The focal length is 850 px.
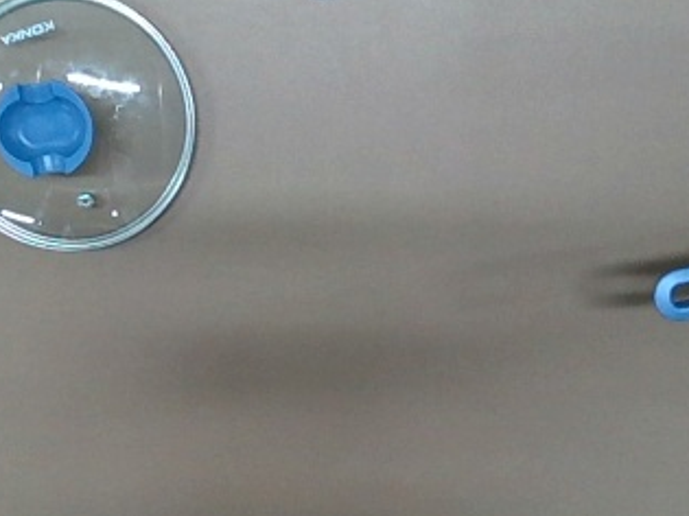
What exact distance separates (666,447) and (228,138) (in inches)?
14.46

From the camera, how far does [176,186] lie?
546 mm

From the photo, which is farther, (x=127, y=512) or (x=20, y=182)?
(x=127, y=512)

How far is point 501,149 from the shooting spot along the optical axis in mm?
554

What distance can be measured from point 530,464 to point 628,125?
240 millimetres

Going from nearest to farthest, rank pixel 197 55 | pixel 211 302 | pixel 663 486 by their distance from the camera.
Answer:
pixel 197 55
pixel 211 302
pixel 663 486

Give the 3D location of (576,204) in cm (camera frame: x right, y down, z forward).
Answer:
(15.0, -3.5, 56.3)

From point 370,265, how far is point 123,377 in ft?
0.616

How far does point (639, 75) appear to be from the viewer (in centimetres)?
54.6

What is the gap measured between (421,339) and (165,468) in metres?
0.203

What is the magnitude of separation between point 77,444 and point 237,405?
4.66 inches

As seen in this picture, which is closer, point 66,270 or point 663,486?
point 66,270

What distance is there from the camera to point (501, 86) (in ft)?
1.788

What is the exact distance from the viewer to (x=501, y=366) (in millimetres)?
586

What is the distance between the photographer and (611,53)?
0.543 meters

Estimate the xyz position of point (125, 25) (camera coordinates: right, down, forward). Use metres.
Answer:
(-0.139, -0.148, 0.526)

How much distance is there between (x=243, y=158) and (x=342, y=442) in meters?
0.209

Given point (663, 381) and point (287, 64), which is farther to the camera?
point (663, 381)

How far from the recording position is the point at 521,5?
53.4 centimetres

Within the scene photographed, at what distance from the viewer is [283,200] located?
21.93 inches

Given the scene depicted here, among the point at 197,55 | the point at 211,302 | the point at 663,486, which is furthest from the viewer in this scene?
the point at 663,486

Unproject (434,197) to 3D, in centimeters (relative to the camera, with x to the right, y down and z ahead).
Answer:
(5.8, -4.0, 56.0)

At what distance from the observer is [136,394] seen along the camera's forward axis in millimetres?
584
